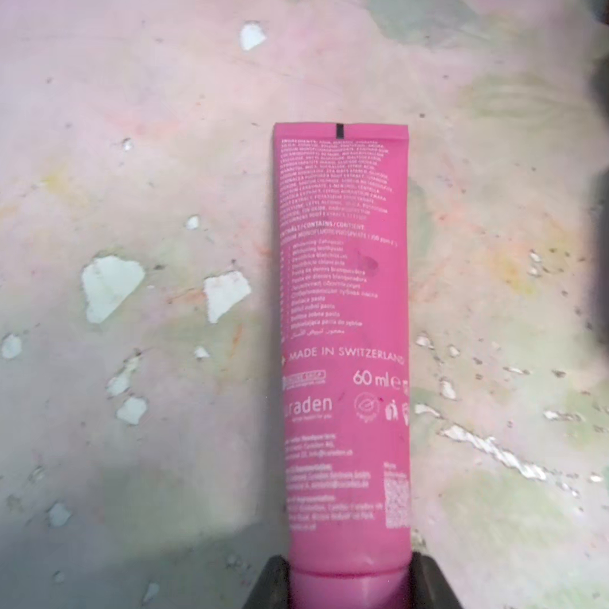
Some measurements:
1. Looking down the gripper's axis, how far ahead of the tips is the pink toothpaste tube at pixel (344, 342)? No need to be exact.
2 cm.
2. How should I move — left/right, up/down — so the gripper aims at the pink toothpaste tube?
[A] left: 0 cm and up: 4 cm [B] left: 0 cm and down: 4 cm
A
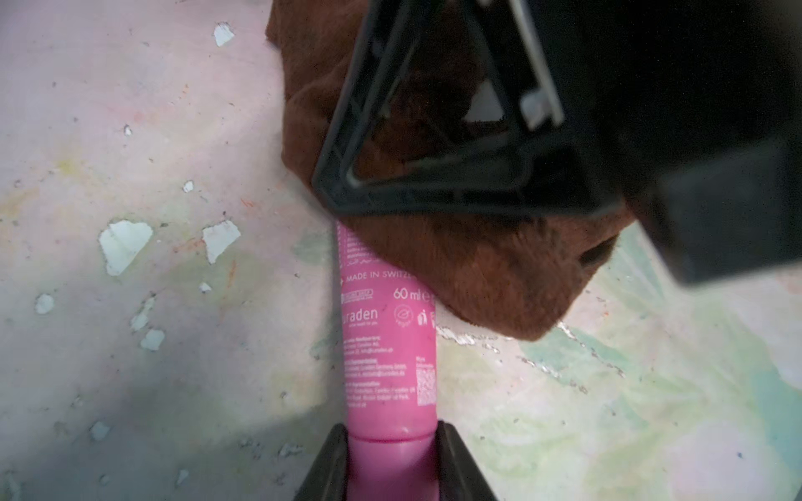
3. How should I move — left/right, up/down — so the gripper aims at the pink toothpaste tube at pixel (389, 347)?
[A] left: 0 cm and down: 3 cm [B] left: 0 cm and up: 3 cm
B
